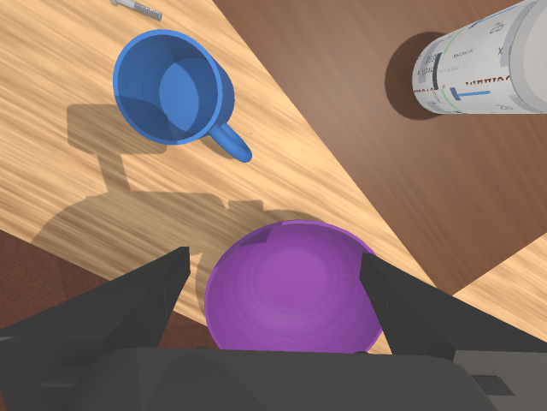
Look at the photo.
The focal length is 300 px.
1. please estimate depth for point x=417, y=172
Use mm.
The estimated depth of point x=417, y=172 from the camera is 300 mm.
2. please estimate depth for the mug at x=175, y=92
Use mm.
The estimated depth of the mug at x=175, y=92 from the camera is 270 mm.
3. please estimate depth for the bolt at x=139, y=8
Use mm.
The estimated depth of the bolt at x=139, y=8 from the camera is 247 mm.
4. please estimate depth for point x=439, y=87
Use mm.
The estimated depth of point x=439, y=87 from the camera is 233 mm.
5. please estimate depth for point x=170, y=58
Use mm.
The estimated depth of point x=170, y=58 from the camera is 247 mm.
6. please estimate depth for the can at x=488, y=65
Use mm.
The estimated depth of the can at x=488, y=65 from the camera is 179 mm.
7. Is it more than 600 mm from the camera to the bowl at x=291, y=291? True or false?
False
